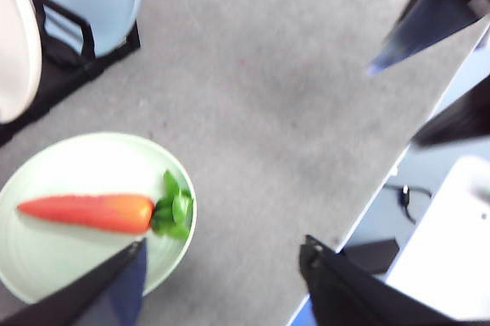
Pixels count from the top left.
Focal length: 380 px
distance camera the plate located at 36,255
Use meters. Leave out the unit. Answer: 0.387
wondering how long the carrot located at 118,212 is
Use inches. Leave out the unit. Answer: 5.2
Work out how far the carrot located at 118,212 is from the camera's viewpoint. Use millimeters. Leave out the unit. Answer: 393
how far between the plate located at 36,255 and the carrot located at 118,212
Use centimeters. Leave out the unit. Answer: 9.0
